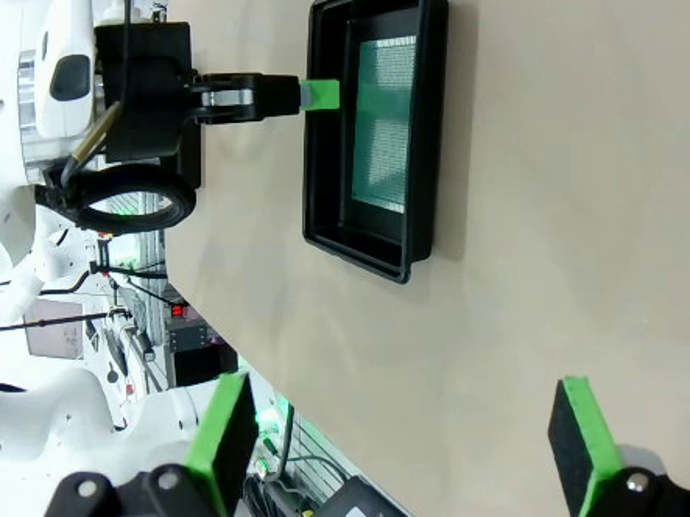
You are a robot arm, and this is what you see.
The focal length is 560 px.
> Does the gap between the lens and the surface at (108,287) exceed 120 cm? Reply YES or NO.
YES
